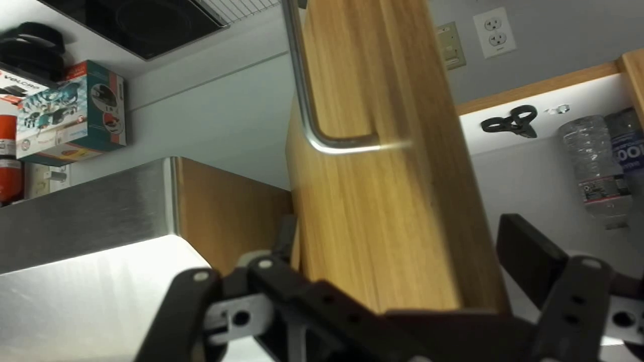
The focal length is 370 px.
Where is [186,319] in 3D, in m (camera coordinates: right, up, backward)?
(-0.034, -0.034, -0.091)

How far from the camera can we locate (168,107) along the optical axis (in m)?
1.045

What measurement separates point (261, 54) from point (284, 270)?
0.933m

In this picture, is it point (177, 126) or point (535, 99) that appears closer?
point (535, 99)

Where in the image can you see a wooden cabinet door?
(362, 200)

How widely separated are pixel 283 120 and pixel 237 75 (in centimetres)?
18.4

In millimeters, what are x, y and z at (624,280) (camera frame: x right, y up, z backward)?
(93, -31, -114)

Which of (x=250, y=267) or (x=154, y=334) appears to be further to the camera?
(x=250, y=267)

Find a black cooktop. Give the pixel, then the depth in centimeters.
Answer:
[148,25], 90.2 centimeters

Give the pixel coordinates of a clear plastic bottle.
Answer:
(593,161)

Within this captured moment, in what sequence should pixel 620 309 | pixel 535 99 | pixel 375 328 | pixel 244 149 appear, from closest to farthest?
pixel 375 328 → pixel 620 309 → pixel 535 99 → pixel 244 149

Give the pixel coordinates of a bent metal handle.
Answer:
[322,143]

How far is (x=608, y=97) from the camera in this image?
0.542 meters

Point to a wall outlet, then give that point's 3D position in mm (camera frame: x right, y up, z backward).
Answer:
[495,33], at (402, 347, -862)

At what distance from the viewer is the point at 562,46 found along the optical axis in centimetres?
81.7

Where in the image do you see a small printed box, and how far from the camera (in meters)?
(70, 120), 0.958 meters

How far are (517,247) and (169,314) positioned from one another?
0.406 feet

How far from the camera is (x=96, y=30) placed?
88.8 cm

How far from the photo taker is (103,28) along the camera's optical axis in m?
0.888

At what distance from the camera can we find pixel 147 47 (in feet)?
3.203

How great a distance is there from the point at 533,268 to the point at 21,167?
1444 mm

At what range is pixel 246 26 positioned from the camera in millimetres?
957

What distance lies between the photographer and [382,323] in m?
0.083
